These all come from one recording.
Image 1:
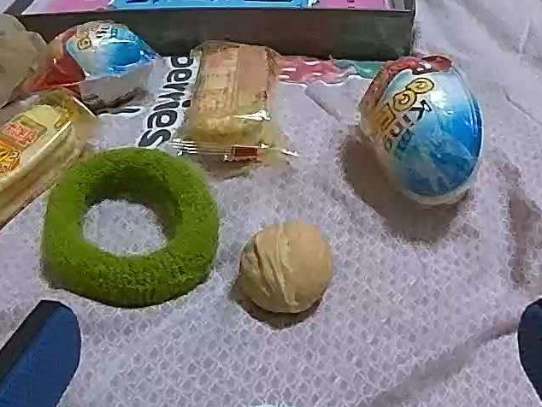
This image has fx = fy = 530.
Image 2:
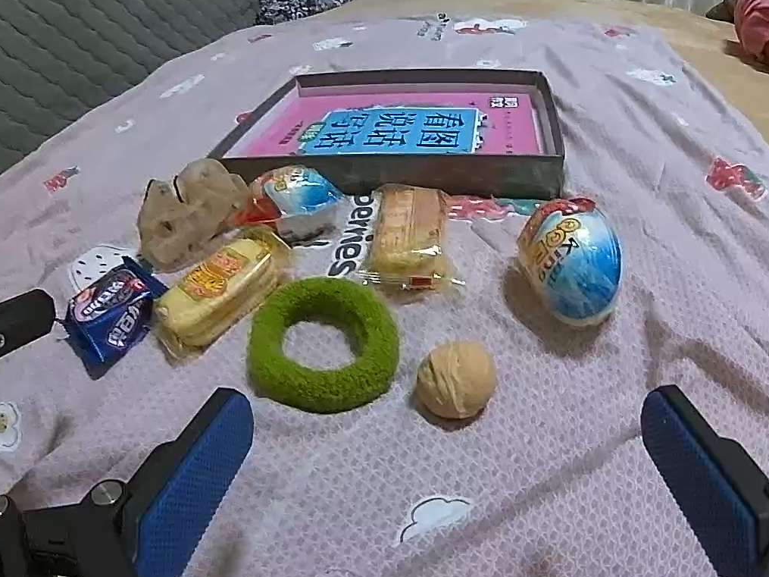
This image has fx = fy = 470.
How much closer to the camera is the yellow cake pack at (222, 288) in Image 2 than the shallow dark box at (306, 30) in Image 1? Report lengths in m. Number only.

0.103

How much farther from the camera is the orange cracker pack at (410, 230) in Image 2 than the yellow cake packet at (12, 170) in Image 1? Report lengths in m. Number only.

0.041

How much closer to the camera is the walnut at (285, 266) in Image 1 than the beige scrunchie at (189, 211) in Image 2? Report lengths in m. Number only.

0.116

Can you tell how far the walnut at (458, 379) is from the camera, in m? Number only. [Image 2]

0.179

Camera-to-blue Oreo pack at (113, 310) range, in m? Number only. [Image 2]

0.217

